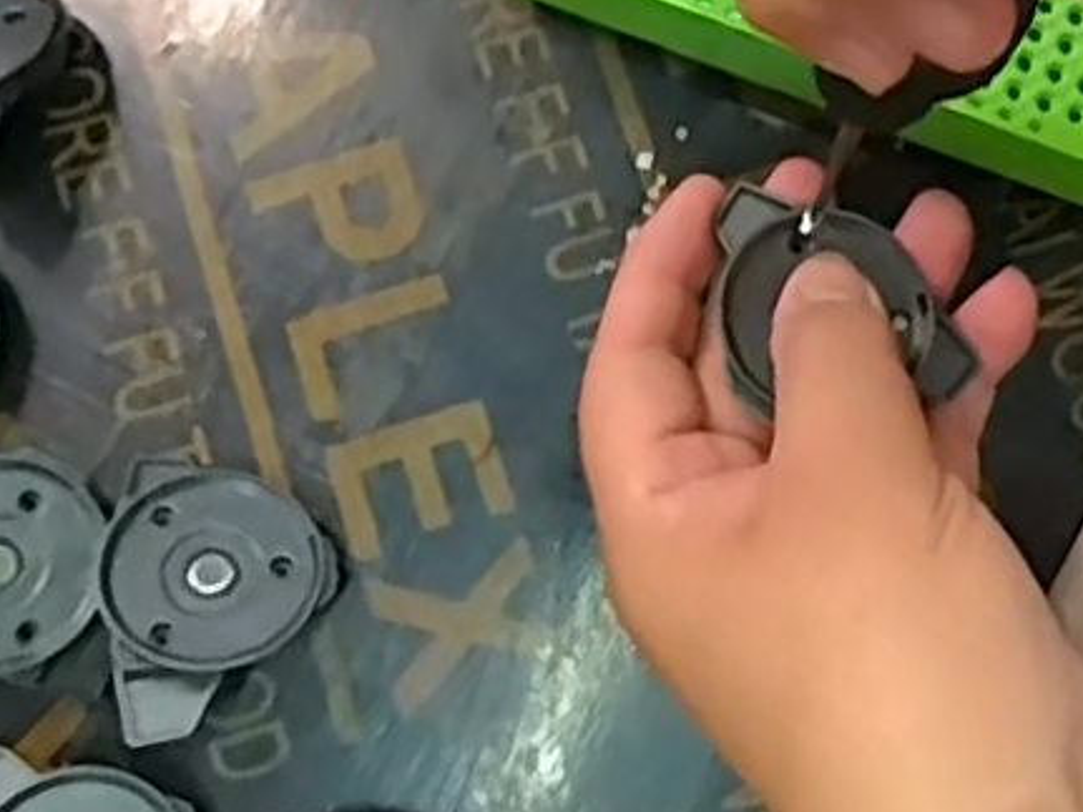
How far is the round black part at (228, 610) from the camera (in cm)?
29.1
